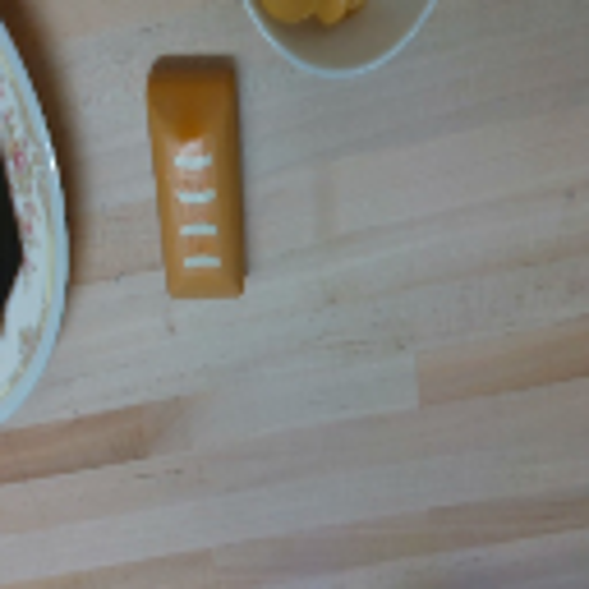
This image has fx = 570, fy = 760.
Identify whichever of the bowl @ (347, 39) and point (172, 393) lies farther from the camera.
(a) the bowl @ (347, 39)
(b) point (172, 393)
b
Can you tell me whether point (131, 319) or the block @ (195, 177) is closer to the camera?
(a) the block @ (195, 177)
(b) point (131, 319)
a
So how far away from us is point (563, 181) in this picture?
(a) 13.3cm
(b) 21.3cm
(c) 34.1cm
c
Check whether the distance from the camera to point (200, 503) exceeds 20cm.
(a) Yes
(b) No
a
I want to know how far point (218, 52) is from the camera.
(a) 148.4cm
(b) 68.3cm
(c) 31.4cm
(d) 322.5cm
c
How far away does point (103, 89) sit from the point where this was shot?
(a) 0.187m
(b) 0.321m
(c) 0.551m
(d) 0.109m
b
